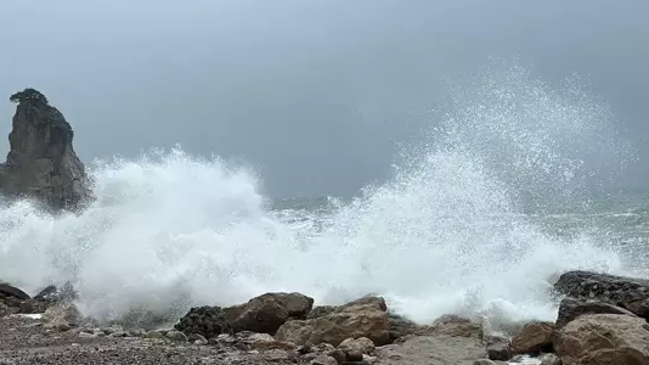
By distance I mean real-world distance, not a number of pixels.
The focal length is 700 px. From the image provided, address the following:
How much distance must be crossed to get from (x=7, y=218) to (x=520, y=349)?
14575 millimetres

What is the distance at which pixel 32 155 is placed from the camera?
1772 inches

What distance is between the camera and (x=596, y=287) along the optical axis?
9747mm

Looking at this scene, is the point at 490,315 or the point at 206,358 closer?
the point at 206,358

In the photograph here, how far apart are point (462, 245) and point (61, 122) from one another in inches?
1492

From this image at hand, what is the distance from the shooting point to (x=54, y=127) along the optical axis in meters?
44.7

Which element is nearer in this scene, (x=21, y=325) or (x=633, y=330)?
(x=633, y=330)

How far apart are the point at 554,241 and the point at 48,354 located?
10436 mm

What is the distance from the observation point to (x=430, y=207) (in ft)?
48.6

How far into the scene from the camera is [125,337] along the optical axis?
8383 mm

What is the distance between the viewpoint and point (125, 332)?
29.2ft

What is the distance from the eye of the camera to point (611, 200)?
123 feet

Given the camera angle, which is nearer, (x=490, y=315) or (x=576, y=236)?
(x=490, y=315)

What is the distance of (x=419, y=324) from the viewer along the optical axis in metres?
10.1

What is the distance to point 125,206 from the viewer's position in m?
16.3

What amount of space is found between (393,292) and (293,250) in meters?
2.95

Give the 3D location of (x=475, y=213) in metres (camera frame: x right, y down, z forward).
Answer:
(3.21, 0.66, 14.83)

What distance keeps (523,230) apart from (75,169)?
37352 mm

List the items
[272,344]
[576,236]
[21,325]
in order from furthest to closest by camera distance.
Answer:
[576,236] > [21,325] > [272,344]

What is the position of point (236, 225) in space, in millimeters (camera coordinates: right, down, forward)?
(-1988, 974, 15830)

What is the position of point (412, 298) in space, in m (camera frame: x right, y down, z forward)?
(1.48, 1.95, 11.75)

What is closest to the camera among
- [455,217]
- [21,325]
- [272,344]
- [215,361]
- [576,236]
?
[215,361]

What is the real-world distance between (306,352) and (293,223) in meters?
14.1
